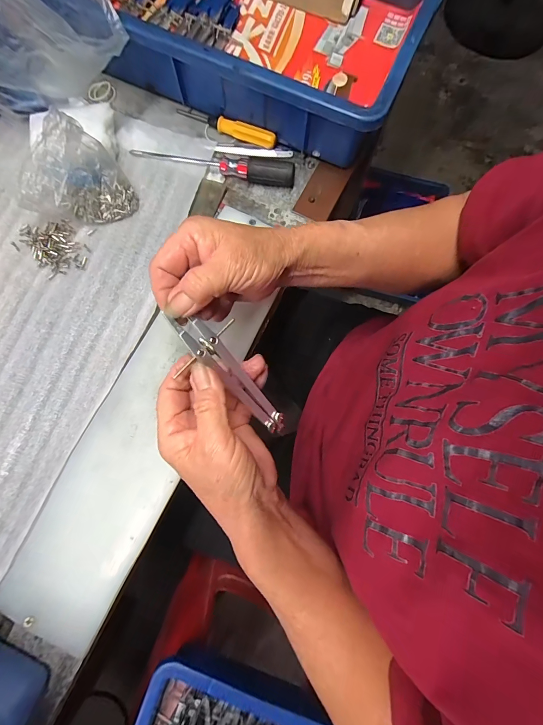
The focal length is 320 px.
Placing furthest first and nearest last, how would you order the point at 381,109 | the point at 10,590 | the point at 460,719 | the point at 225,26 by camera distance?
the point at 225,26, the point at 381,109, the point at 10,590, the point at 460,719

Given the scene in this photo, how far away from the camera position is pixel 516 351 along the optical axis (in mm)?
157

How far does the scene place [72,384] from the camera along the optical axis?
0.964ft

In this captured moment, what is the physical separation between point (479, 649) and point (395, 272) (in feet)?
0.80

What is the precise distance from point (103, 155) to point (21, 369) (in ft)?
0.71

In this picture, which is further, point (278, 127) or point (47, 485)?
point (278, 127)

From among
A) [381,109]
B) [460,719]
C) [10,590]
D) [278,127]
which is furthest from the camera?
[278,127]

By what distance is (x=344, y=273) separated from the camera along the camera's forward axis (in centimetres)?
26.8

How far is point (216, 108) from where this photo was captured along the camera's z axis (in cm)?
35.9

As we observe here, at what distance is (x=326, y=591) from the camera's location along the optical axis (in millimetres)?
209

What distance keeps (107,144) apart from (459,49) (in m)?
1.86

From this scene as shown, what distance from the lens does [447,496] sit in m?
0.17

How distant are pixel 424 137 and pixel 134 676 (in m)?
1.95

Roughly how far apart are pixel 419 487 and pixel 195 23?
0.54 meters

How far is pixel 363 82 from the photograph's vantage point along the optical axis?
1.277 feet

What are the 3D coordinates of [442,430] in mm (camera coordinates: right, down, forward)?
(89, 36, 167)

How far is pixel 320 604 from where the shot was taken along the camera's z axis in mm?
204

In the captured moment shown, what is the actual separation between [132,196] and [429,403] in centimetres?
33.9

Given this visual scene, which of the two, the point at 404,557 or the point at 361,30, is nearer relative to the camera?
the point at 404,557

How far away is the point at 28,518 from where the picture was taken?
0.853ft

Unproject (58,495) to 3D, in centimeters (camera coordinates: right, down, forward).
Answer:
(-17.7, 11.0, 26.5)

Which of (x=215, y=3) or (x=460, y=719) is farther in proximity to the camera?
(x=215, y=3)

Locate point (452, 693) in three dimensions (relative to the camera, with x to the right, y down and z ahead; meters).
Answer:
(0.084, 0.153, 0.147)
